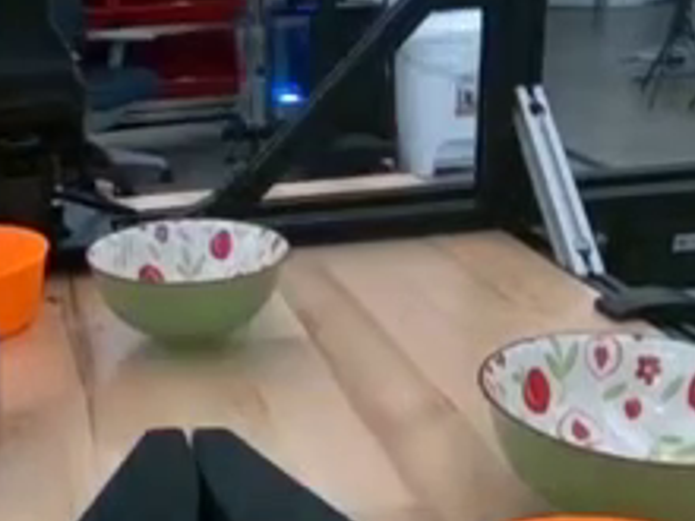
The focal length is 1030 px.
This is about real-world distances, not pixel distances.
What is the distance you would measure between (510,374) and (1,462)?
240 millimetres

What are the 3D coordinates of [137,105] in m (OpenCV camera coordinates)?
(-0.950, -0.698, 4.553)

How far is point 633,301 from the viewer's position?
67.2cm

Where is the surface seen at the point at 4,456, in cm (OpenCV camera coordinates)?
(-16.8, 9.6, 47.8)

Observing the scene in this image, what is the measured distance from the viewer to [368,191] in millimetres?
864

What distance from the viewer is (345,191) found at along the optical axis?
2.808 feet

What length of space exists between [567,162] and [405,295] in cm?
16.9

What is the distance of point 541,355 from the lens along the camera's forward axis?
0.488m

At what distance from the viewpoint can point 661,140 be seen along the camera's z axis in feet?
13.813

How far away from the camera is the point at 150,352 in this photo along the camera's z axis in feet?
1.992

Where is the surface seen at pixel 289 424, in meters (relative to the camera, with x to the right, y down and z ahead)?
(-0.032, 0.084, 0.525)

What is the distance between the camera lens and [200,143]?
463.9 centimetres

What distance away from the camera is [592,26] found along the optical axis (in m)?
4.884

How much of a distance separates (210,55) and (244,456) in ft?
15.579

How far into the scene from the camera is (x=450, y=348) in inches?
24.41

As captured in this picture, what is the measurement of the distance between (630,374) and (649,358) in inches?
0.42
